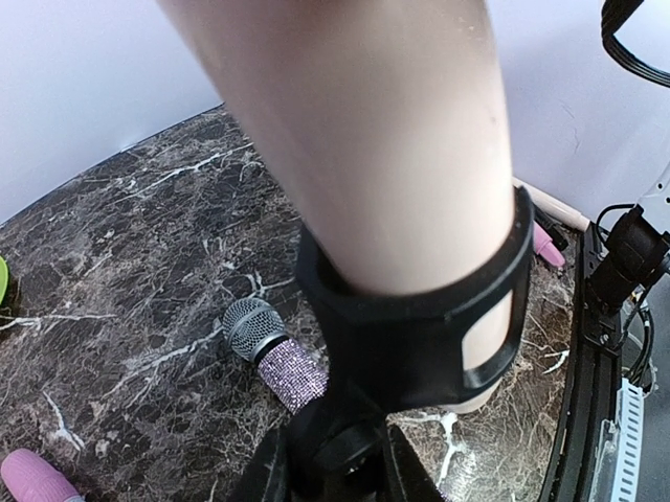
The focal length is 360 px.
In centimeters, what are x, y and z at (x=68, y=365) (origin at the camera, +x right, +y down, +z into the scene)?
(-23.7, 10.4, 26.1)

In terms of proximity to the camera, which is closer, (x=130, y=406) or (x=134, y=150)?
(x=130, y=406)

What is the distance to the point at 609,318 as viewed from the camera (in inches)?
14.19

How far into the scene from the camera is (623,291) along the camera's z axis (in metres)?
0.341

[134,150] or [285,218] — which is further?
[134,150]

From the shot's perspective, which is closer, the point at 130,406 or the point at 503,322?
the point at 503,322

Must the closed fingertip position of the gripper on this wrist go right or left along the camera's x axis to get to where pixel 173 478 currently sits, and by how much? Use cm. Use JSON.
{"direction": "left", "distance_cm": 11.7}

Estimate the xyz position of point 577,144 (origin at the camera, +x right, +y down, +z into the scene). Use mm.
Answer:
(427, -183, 489)

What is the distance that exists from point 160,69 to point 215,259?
0.406 metres

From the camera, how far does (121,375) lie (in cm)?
26.7

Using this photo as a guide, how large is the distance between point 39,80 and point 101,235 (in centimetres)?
26.0

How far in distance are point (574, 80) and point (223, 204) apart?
573mm

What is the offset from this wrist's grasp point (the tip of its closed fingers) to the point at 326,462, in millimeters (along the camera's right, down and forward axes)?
(-2, -7, -21)

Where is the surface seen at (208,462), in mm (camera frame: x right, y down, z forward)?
(-89, 159, 230)

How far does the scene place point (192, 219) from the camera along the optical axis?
42.0cm

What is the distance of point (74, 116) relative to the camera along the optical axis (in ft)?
1.429

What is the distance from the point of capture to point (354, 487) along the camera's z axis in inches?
2.94

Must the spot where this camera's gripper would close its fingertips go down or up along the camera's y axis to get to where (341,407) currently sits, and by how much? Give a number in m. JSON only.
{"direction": "up", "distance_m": 0.020}

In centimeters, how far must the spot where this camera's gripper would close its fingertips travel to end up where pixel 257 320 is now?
19.4

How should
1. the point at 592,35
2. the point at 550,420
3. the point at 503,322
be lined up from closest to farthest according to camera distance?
the point at 503,322 → the point at 550,420 → the point at 592,35

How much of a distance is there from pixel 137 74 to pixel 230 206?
318mm

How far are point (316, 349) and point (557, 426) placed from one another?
0.827 feet

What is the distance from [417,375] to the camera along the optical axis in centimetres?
6.2

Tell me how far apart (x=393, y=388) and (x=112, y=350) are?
1.007ft

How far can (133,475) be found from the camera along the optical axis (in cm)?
21.0

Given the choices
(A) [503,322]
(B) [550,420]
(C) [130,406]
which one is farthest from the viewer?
(B) [550,420]

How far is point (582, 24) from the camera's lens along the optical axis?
375mm
